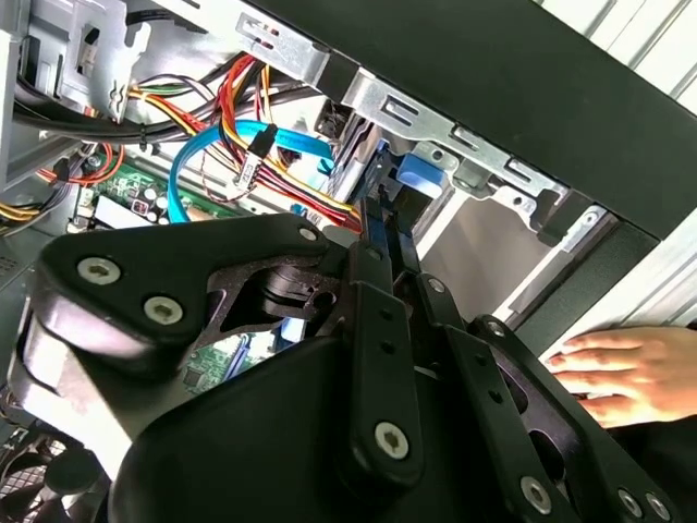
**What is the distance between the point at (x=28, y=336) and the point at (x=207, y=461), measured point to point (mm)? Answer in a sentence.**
The estimated distance from the point at (x=207, y=461) to the point at (x=28, y=336) is 40 mm.

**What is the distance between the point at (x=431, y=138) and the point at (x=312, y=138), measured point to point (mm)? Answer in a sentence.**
The estimated distance from the point at (x=312, y=138) to the point at (x=431, y=138) is 76 mm.

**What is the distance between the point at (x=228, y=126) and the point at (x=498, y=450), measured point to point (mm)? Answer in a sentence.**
The estimated distance from the point at (x=498, y=450) to the point at (x=228, y=126) is 153 mm.

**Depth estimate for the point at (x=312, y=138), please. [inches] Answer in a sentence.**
Looking through the camera, the point at (x=312, y=138) is about 7.8 in away.

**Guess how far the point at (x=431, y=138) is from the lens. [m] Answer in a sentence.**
From the lens, the point at (x=431, y=138) is about 0.139 m away.

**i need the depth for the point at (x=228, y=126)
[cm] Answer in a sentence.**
In camera coordinates, the point at (x=228, y=126) has a depth of 17.4 cm.

